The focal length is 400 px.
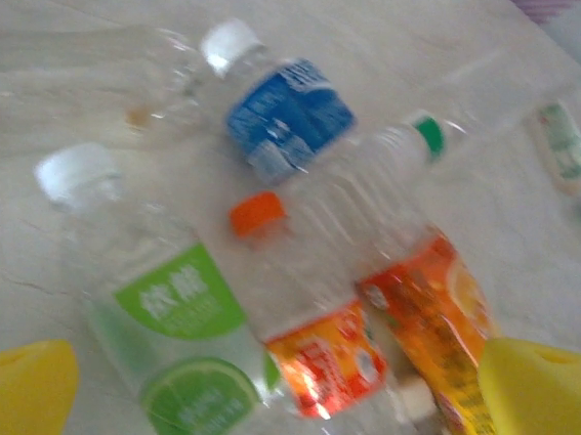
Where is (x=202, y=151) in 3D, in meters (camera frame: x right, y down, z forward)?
(-0.054, -0.040, 0.241)

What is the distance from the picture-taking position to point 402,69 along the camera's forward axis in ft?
1.118

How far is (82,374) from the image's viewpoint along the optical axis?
0.188 meters

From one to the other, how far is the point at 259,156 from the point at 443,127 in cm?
13.6

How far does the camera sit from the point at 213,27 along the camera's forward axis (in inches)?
10.49

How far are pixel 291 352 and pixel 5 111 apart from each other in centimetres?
19.0

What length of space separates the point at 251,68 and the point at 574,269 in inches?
13.91

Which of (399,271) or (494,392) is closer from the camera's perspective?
(494,392)

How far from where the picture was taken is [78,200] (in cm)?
16.8

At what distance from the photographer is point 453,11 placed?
0.395 m

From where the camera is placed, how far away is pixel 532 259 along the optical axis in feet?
1.172

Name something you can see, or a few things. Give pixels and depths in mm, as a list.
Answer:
- green-label bottle [182,332]: 160 mm

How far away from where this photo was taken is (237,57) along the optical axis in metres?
0.216

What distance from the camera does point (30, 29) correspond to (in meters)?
0.213

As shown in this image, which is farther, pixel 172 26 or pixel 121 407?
pixel 172 26

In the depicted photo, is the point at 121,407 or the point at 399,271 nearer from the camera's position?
the point at 121,407

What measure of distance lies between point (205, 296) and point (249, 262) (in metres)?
0.063

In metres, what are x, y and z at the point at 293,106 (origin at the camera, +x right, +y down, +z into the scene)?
(0.001, -0.056, 0.203)
